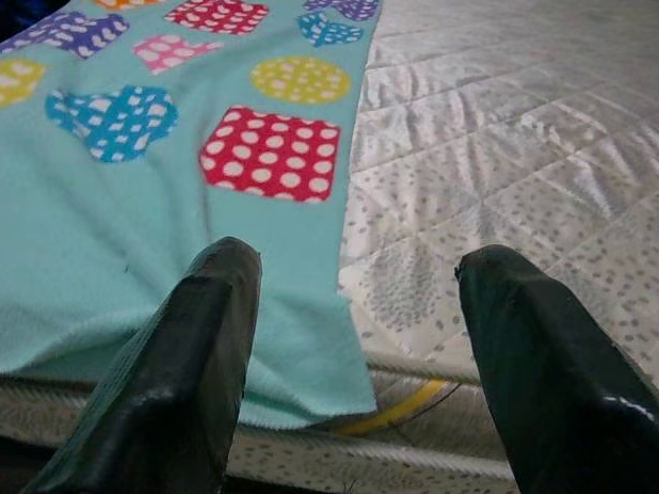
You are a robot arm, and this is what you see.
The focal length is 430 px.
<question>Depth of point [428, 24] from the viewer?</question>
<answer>That's 84.1 cm.</answer>
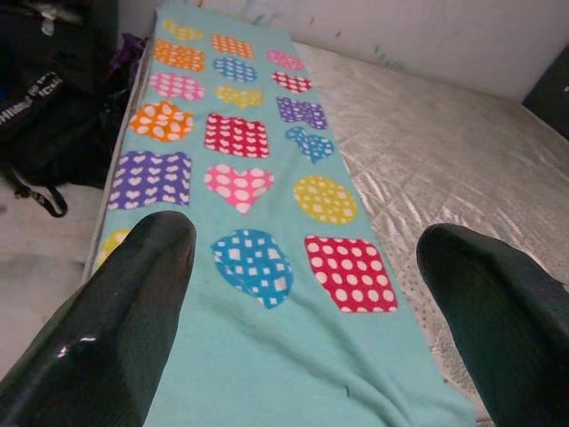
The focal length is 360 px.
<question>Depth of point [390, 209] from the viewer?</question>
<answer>That's 78.0 cm.</answer>
